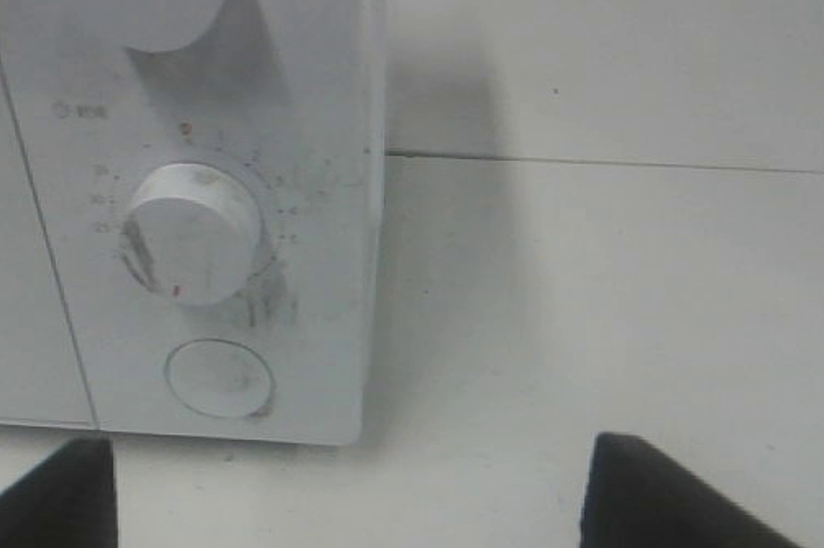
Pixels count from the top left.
Q1. Which direction, left or right, would you tug the button at <215, 378> to get it nearer the middle of the image?
A1. right

Q2. If you swept your gaze across the photo from one side edge to the other, which edge, right or left, should you start from to reach the microwave at <104, 128> as late as possible?
A2. right

Q3. Which side of the button at <215, 378> do I put my fingers on to slide it closer to the gripper, left or right, in the camera view?
A3. left

